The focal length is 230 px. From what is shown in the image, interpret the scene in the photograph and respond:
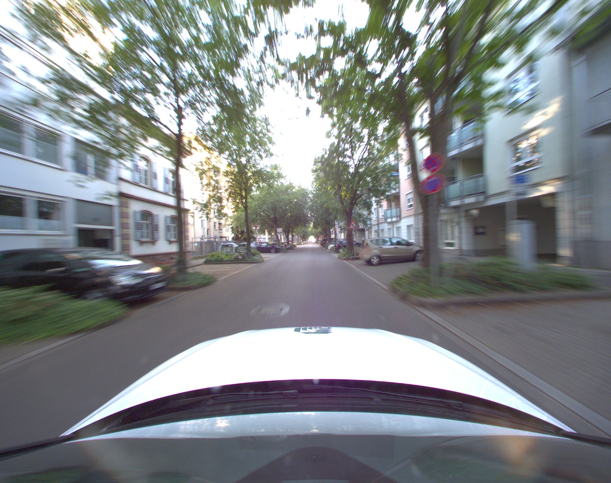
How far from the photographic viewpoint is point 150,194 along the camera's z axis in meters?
15.6

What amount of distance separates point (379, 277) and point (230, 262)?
12.7 meters

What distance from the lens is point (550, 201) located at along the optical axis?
8.66 metres

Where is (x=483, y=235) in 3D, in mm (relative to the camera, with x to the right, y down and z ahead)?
(10252, -264, 13497)

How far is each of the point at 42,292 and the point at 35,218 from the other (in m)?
7.41

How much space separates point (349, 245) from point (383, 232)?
44.5ft

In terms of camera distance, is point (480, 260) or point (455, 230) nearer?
point (480, 260)

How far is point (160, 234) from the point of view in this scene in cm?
1644

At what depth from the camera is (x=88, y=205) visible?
11.3 metres

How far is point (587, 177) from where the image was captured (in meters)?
7.37

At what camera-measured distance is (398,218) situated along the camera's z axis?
22.8m

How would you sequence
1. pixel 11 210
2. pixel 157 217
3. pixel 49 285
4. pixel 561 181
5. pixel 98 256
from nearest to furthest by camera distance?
pixel 49 285, pixel 98 256, pixel 561 181, pixel 11 210, pixel 157 217

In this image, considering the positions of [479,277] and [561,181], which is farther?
[561,181]

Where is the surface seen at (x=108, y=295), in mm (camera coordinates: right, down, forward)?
(-4976, 1342, 5654)

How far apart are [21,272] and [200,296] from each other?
407cm

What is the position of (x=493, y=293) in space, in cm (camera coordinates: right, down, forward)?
(412, 117, 514)

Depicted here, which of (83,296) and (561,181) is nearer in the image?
(83,296)

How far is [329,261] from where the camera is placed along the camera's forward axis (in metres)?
16.9

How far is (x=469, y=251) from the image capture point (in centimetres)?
1328

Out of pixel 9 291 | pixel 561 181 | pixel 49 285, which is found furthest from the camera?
pixel 561 181

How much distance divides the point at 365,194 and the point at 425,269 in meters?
12.3

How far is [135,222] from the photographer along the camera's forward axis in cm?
1412

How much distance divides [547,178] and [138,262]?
14.7 meters
